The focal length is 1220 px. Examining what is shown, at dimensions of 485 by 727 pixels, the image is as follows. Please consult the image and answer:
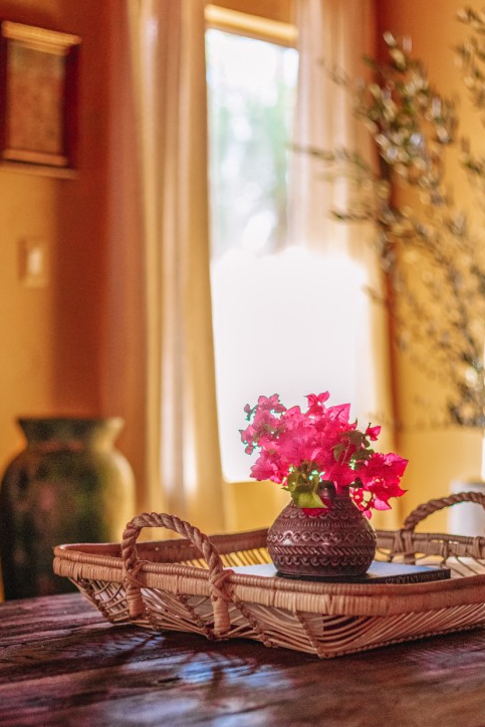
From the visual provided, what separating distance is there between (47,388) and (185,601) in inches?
91.2

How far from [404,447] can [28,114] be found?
208 cm

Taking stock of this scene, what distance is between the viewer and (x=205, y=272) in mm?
4260

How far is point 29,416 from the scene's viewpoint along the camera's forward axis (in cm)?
389

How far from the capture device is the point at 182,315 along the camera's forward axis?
13.6 ft

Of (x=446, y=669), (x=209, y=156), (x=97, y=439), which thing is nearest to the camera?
(x=446, y=669)

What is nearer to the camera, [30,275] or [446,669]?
[446,669]

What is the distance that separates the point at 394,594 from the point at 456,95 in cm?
347

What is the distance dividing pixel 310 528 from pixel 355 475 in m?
0.11

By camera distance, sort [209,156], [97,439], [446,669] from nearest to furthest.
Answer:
[446,669], [97,439], [209,156]

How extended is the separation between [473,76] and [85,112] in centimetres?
137

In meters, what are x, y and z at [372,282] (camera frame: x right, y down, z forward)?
(0.53, -0.33, 4.98)

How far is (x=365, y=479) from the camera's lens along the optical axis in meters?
1.84

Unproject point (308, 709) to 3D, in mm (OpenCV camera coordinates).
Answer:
(74, 383, 1338)

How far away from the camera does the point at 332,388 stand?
16.0ft

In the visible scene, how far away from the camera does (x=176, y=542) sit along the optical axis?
7.44 feet

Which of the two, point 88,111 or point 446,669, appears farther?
point 88,111

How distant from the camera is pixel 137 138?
163 inches

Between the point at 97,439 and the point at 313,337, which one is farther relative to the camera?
the point at 313,337

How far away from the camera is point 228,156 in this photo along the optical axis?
15.3 ft

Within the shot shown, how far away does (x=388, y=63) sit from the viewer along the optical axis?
5.10 meters

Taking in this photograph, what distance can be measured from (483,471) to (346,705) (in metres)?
2.93

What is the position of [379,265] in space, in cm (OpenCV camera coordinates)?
(56, -40, 502)
